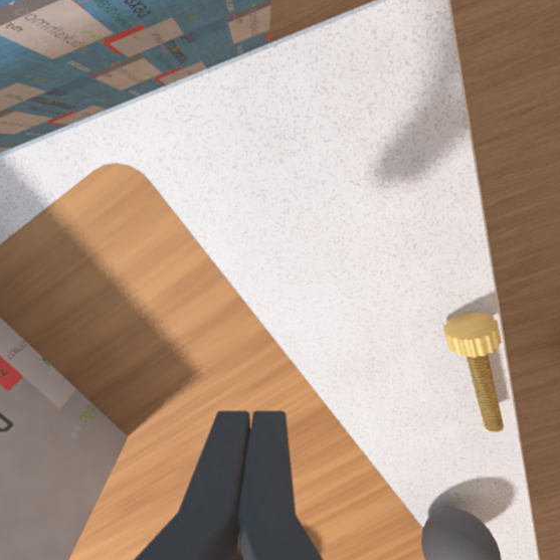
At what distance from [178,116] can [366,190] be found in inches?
3.43

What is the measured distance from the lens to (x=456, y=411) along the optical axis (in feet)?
0.672

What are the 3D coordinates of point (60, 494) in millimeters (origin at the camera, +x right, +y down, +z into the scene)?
(-93, 91, 150)

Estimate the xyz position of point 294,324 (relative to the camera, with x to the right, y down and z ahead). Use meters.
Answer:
(0.007, 0.023, 0.182)

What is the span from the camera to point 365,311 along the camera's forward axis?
181 mm

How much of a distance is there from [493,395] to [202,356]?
15.1 cm

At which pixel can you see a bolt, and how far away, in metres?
(477, 342), 0.163 metres

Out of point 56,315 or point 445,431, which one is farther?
point 445,431

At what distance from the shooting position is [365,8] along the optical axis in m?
0.138

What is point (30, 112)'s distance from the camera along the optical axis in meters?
0.695

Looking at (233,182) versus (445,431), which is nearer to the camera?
(233,182)

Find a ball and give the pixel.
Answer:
(457, 538)

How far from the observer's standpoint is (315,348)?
0.187 meters

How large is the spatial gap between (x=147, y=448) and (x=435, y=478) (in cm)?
17.7

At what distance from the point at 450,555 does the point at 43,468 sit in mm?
214

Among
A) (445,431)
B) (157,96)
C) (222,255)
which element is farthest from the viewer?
(445,431)

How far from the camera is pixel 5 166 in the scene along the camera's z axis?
15.1 cm

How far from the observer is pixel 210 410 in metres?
0.197

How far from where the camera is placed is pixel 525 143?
1.037m
